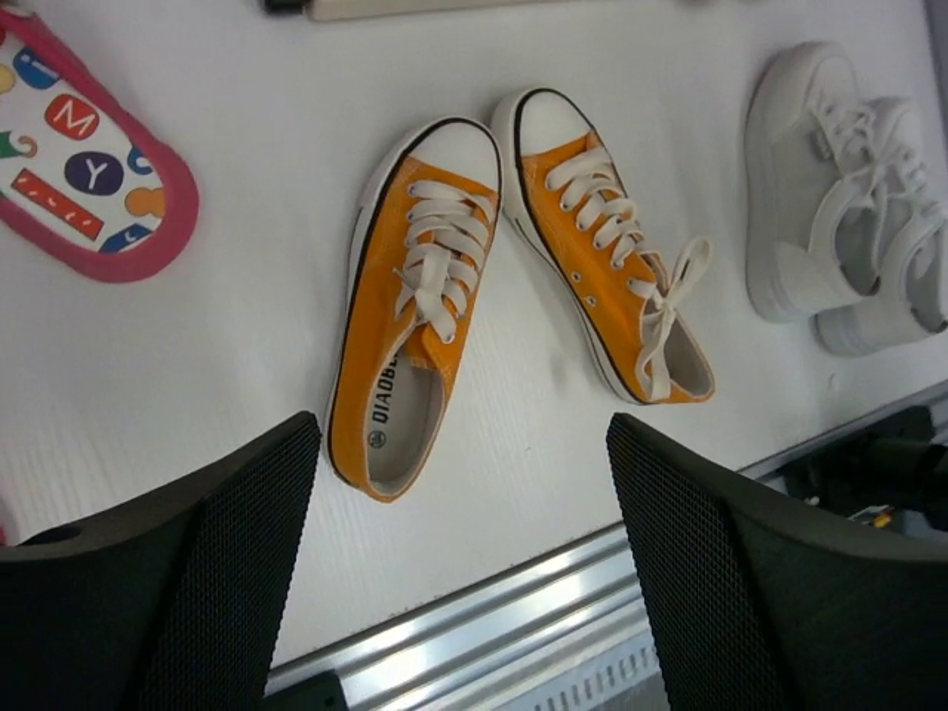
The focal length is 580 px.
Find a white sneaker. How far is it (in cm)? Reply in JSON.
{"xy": [815, 174], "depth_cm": 46.1}
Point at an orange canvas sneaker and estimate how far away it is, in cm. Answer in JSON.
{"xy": [430, 203], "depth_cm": 35.2}
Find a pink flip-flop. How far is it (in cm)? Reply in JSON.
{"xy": [94, 188], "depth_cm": 29.8}
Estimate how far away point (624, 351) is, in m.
0.40
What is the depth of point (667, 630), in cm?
10.8
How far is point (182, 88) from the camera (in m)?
0.35
